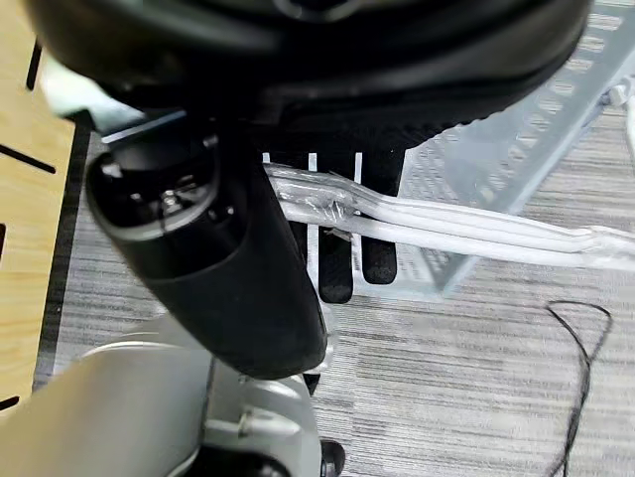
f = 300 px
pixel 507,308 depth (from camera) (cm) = 62.2
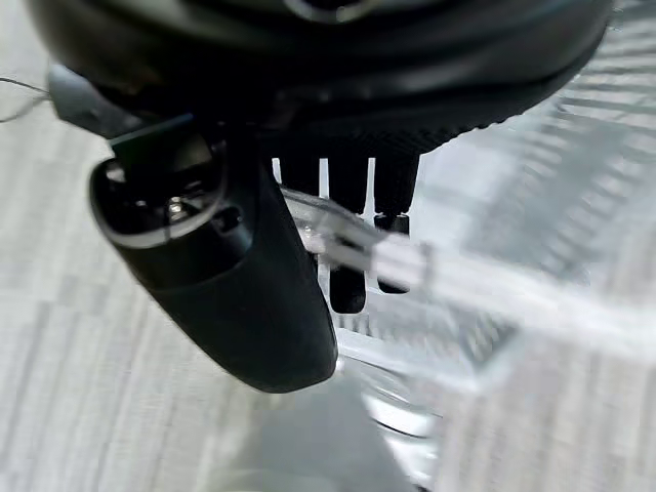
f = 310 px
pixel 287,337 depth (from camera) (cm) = 7.3
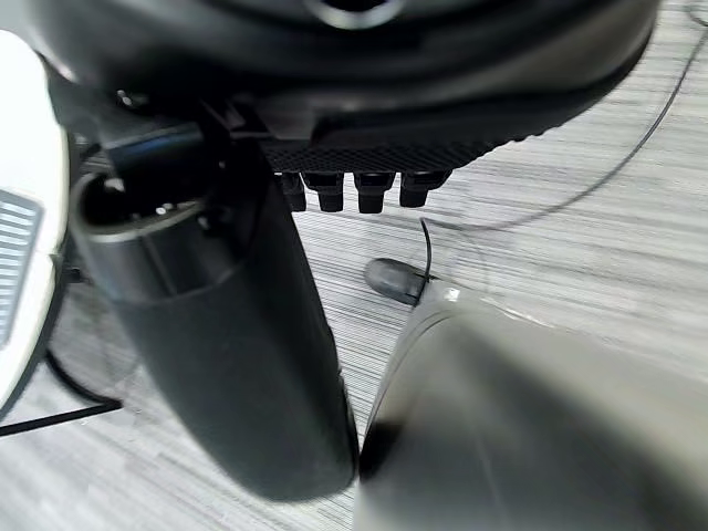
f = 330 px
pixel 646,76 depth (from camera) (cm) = 55.6
